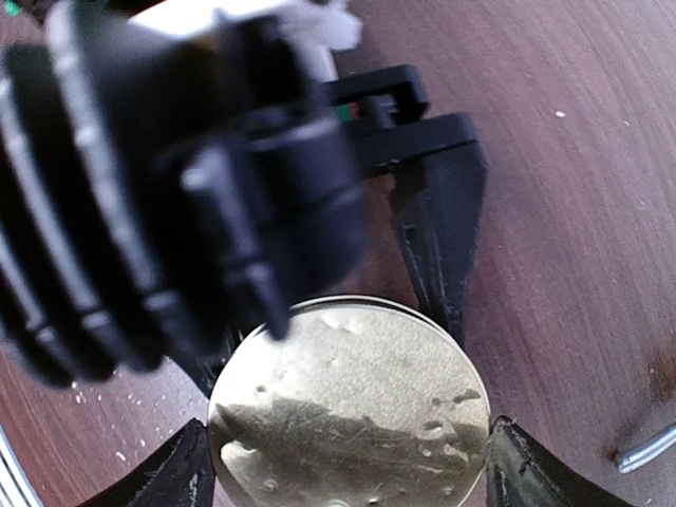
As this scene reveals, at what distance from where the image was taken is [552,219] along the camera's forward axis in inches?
6.17

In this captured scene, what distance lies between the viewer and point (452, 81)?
163 millimetres

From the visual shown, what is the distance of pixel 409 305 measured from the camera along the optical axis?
0.154m

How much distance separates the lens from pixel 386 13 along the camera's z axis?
166 millimetres

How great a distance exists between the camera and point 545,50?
0.164 metres

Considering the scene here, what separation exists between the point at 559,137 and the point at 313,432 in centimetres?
17.9

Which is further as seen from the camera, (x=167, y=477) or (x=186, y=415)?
(x=186, y=415)

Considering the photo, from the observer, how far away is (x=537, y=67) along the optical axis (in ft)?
0.535

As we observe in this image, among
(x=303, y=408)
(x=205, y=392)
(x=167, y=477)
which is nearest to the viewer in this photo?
(x=167, y=477)

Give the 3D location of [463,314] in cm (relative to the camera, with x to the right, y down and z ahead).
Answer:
(3.8, 2.0, 10.9)

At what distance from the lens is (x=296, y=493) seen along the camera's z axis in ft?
0.280

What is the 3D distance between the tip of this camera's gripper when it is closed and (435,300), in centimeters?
5.0

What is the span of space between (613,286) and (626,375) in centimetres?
5.4

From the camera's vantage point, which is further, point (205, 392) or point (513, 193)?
point (513, 193)

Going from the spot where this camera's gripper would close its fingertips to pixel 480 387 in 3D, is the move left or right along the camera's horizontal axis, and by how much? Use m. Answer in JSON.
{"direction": "right", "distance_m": 0.036}

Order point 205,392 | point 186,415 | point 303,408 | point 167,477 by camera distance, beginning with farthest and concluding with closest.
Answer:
point 186,415
point 205,392
point 303,408
point 167,477

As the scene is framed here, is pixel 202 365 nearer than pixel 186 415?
Yes

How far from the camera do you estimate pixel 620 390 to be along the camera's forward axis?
5.86 inches

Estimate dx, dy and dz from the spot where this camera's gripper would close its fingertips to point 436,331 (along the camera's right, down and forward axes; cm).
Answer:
(2.3, -3.3, 0.0)

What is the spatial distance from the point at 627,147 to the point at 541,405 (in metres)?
0.155

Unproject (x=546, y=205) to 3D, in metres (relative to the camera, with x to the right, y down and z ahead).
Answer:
(0.101, -0.023, 0.157)

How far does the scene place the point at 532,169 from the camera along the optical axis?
0.159 metres

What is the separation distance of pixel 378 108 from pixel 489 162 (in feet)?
0.301

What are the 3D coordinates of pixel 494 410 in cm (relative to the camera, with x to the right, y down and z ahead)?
(7.3, 7.6, 15.0)

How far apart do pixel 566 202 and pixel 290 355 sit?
0.153 meters

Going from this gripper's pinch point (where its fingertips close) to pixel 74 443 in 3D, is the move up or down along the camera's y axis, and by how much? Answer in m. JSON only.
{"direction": "down", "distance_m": 0.060}

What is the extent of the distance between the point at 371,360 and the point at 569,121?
0.552ft
